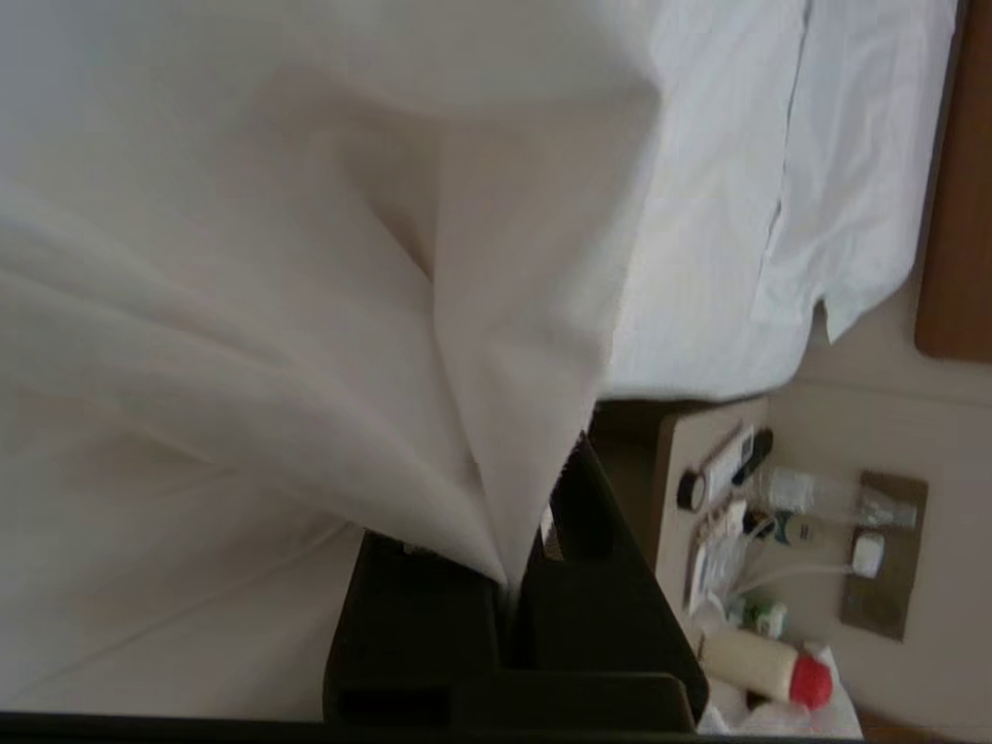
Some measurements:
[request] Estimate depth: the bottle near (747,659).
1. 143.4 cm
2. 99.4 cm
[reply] 2. 99.4 cm
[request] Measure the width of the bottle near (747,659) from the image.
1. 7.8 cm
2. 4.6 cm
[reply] 1. 7.8 cm
